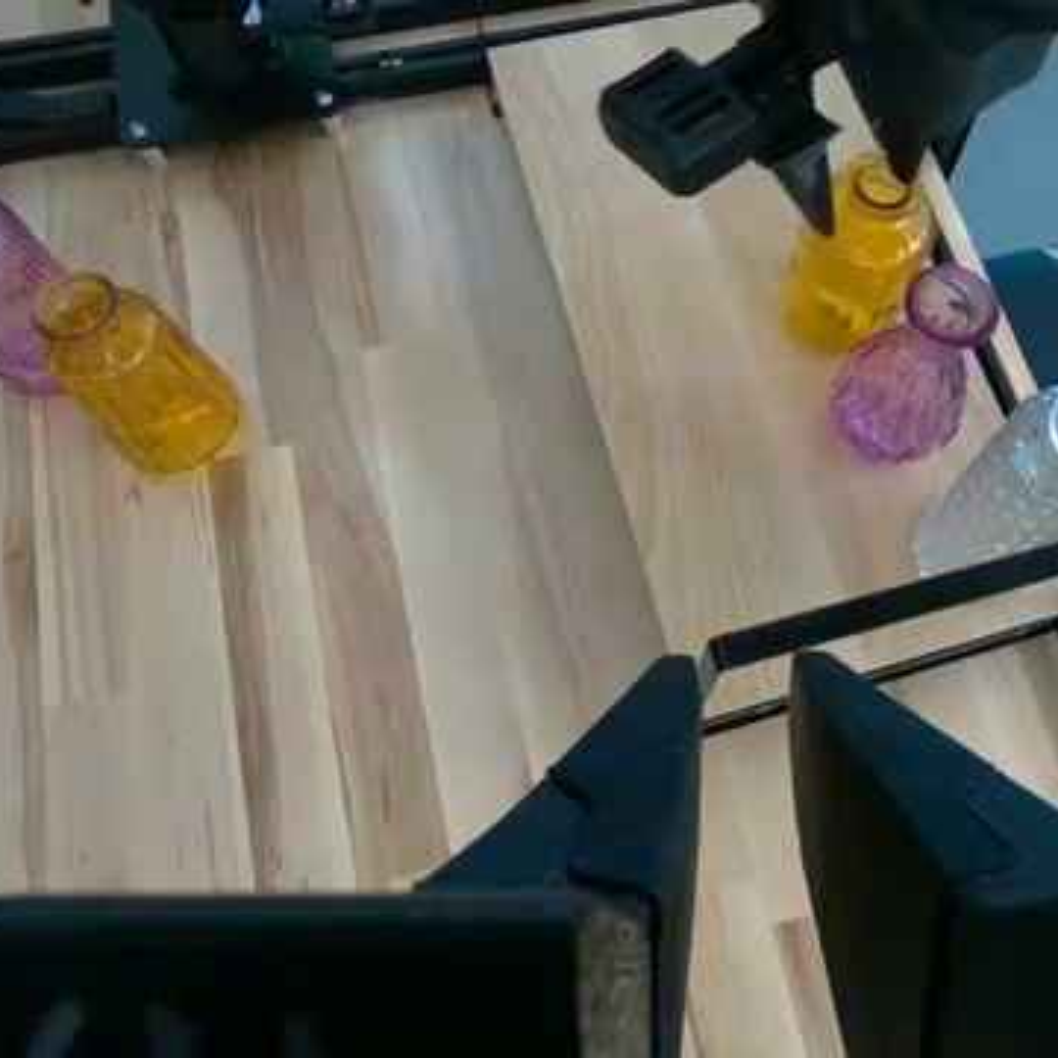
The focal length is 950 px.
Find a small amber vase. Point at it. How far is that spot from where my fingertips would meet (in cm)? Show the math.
Where the fingertips would meet: at (749, 690), depth: about 10.9 cm
Small amber vase: at (157, 395), depth: about 44.7 cm
Forward = object depth - fingertip depth = 44.7 - 10.9 = 33.8 cm
Right of the fingertips: about -24.7 cm
Down from the fingertips: about -8.1 cm
Straight-line distance = sqrt(forward^2 + right^2 + down^2) = sqrt(33.8^2 + (-24.7)^2 + (-8.1)^2) = 42.6 cm
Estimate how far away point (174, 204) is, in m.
0.56
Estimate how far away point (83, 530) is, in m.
0.48
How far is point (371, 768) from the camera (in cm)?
44.9
